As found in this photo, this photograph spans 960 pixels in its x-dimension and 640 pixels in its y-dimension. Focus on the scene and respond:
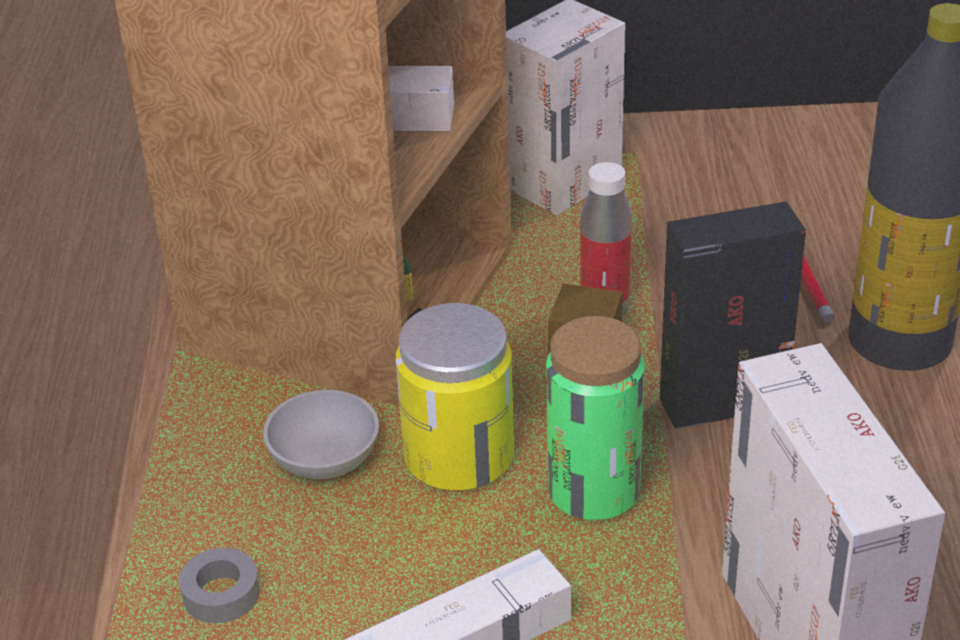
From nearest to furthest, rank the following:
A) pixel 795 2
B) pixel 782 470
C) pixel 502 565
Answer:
1. pixel 782 470
2. pixel 502 565
3. pixel 795 2

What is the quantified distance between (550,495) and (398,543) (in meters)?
0.123

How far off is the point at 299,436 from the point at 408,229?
0.286 m

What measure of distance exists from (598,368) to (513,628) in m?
0.192

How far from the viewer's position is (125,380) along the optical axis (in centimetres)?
263.7

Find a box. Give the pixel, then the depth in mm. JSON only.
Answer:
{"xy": [823, 509], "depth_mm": 1055}

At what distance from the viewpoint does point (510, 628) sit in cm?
120.9

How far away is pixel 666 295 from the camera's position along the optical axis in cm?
134.9

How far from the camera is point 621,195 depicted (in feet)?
4.727

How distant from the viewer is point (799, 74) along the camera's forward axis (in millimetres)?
1828

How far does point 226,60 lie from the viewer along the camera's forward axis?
127.5 centimetres

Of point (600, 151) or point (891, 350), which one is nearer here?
point (891, 350)

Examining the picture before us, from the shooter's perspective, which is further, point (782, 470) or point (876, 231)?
point (876, 231)

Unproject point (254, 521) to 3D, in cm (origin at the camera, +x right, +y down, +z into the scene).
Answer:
(-17.3, 15.5, 133.0)

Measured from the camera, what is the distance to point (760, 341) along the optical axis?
4.453 feet

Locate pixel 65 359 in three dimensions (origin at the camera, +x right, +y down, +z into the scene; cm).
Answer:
(-64.2, 6.1, 268.1)

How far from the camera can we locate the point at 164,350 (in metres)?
1.497

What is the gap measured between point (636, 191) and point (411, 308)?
280 millimetres
